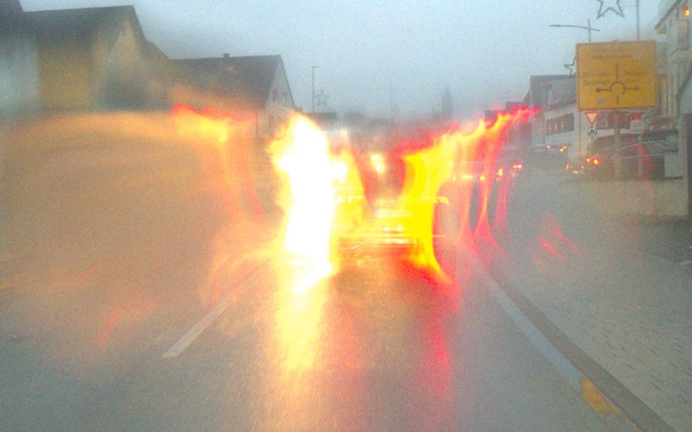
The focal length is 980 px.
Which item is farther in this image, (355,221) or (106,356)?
(355,221)

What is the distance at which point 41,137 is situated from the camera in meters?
61.9

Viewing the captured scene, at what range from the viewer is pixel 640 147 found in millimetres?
29691

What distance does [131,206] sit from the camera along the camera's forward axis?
2205 centimetres

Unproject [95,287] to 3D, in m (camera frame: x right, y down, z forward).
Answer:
(-3.24, 0.88, 12.80)

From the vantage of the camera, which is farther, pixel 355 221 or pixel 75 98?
pixel 75 98

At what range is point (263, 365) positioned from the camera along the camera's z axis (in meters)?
7.74

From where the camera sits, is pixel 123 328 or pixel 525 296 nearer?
pixel 123 328

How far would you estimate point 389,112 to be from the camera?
13.1 metres

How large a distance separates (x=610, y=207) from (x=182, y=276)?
37.6 feet

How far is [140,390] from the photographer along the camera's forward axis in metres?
6.99

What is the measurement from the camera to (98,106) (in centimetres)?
6671

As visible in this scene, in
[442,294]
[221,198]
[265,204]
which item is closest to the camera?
[442,294]

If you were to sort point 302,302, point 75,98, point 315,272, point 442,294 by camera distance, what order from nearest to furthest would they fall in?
1. point 302,302
2. point 442,294
3. point 315,272
4. point 75,98

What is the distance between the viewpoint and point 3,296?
1278cm

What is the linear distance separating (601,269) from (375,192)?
10.8 ft

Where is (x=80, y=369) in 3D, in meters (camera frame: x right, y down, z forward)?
(-2.08, 1.14, 7.75)

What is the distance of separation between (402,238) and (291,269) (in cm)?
229

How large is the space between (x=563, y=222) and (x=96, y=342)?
604 inches

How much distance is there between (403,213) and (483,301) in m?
2.22

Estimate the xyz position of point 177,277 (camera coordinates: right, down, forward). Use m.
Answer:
(-2.44, 0.84, 14.24)

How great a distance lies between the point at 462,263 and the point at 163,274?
4414 mm

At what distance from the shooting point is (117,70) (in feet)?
227
